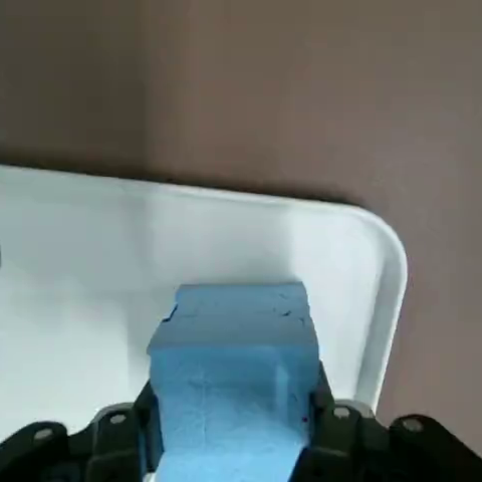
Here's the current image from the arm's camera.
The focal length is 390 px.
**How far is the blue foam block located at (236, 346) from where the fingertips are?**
0.035 meters.

